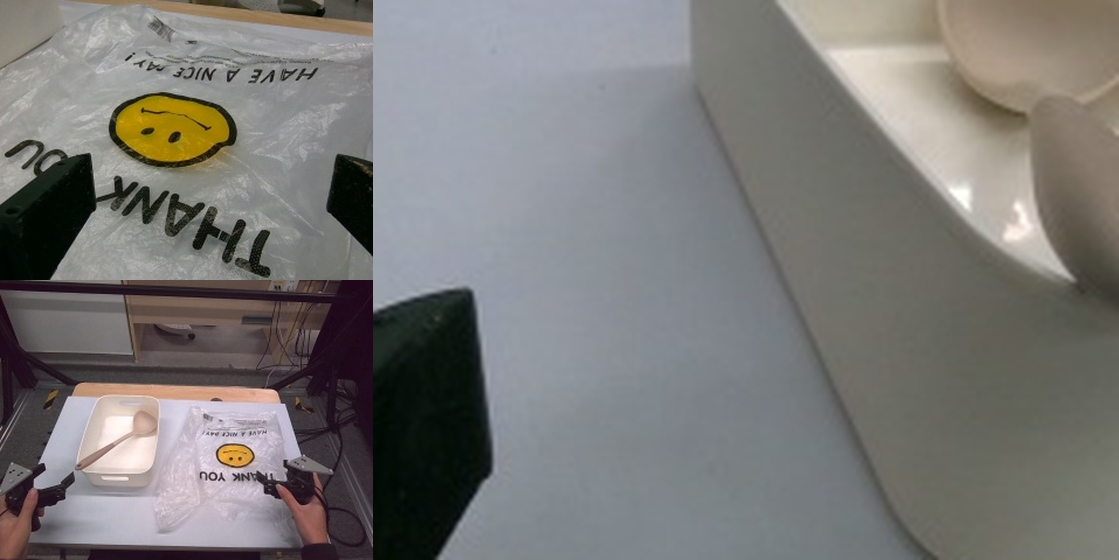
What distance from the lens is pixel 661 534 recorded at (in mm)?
195

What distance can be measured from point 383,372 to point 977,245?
0.296ft

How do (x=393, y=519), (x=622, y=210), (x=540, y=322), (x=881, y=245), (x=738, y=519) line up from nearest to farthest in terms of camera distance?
(x=393, y=519), (x=881, y=245), (x=738, y=519), (x=540, y=322), (x=622, y=210)

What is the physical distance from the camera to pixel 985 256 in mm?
132

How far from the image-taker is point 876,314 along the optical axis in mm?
180

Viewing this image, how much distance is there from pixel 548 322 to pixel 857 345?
94 mm

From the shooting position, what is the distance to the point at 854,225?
0.183m

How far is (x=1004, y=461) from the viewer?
0.155 meters

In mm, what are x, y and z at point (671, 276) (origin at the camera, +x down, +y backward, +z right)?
(-1, -260, -22)

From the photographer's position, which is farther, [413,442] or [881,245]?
[881,245]

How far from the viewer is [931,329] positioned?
0.157m

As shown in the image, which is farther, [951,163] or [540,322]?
[951,163]

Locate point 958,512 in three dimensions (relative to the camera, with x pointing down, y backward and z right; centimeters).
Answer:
(4.8, -17.4, 4.4)

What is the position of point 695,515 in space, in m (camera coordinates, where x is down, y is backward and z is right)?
(0.056, -0.199, -0.012)

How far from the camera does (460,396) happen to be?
9.0 centimetres

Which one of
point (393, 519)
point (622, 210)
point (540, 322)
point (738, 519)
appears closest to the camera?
point (393, 519)

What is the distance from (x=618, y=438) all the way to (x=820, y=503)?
0.053 meters

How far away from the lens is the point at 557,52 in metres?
0.358

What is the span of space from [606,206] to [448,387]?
19.9 centimetres

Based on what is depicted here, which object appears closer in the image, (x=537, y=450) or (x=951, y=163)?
(x=537, y=450)

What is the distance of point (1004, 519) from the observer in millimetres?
166

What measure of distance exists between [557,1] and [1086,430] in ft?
1.083

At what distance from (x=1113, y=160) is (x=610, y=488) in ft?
0.440
